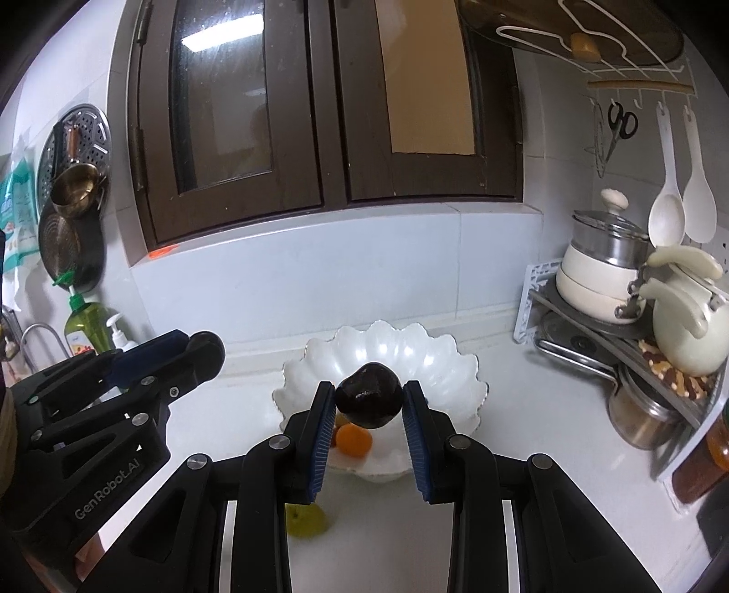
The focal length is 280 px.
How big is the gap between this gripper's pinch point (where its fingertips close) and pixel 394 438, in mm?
257

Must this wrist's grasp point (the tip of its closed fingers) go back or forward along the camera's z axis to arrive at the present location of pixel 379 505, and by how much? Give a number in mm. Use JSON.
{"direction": "forward", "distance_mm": 142}

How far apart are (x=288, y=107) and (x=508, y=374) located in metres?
0.587

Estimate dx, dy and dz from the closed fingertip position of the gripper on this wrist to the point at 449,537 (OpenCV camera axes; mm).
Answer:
(86, 204, 94)

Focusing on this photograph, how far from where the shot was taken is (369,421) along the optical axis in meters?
0.113

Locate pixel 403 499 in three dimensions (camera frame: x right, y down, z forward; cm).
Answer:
(4.1, 21.6, 27.4)

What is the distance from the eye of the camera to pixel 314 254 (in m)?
0.423

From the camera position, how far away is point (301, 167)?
415mm

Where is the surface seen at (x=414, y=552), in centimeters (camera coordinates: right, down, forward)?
(4.8, 25.0, 21.3)

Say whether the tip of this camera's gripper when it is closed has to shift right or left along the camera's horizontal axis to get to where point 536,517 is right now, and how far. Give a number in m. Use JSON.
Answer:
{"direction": "right", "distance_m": 0.041}

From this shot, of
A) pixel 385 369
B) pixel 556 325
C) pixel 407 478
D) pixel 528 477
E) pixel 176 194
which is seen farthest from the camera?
pixel 556 325

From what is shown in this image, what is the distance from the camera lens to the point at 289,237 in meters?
0.403

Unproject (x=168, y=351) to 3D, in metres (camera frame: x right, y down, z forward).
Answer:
(-0.113, 0.021, 0.128)

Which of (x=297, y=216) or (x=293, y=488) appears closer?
(x=293, y=488)

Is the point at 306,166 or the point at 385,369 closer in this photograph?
the point at 385,369

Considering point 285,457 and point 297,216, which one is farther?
point 297,216

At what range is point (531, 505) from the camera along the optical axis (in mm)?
52

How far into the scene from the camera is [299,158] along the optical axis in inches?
15.99

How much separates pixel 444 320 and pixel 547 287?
205mm

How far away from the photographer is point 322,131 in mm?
388

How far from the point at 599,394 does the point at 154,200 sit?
878 mm

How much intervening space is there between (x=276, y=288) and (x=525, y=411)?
44.0 cm

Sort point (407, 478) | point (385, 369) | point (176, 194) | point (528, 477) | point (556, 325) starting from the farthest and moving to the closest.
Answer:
1. point (556, 325)
2. point (176, 194)
3. point (407, 478)
4. point (385, 369)
5. point (528, 477)

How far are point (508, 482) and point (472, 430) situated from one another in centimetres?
24.1

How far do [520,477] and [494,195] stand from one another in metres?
0.548

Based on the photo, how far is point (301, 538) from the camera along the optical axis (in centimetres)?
23.3

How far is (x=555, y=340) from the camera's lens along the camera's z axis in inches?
16.38
